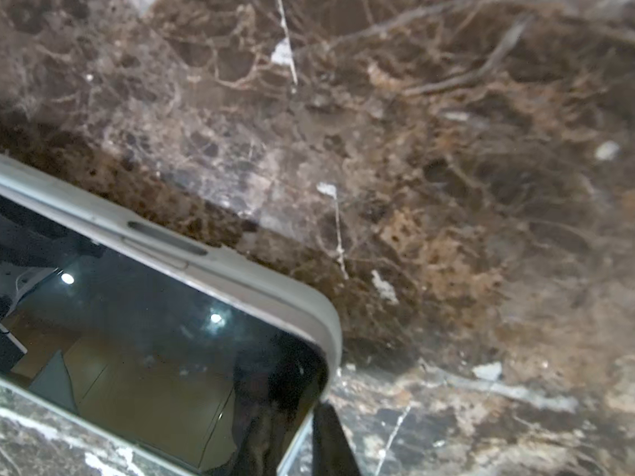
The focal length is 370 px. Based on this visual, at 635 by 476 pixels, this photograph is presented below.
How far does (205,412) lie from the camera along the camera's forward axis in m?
0.12

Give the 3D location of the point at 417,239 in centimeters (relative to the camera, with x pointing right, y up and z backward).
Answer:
(2.5, 0.0, -9.5)

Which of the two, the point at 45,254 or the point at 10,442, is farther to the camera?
the point at 10,442

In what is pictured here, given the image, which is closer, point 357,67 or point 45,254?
point 357,67

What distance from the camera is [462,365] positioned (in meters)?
0.11

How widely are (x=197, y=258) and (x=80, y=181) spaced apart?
0.04m

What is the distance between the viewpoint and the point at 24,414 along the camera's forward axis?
13.8 centimetres

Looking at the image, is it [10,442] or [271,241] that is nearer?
[271,241]

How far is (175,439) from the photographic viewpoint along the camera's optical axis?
0.386 feet

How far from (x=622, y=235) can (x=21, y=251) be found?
0.16 metres

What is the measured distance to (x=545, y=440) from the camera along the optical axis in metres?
0.11

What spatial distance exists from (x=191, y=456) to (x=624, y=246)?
12.9cm

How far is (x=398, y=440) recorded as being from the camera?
0.12 metres

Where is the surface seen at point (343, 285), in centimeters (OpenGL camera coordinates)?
(0.7, -1.2, -10.2)

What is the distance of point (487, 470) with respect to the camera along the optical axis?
0.385 ft

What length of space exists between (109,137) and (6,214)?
3.8 cm

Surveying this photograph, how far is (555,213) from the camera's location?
0.292ft

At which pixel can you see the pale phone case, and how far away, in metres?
(84, 206), 0.090 metres
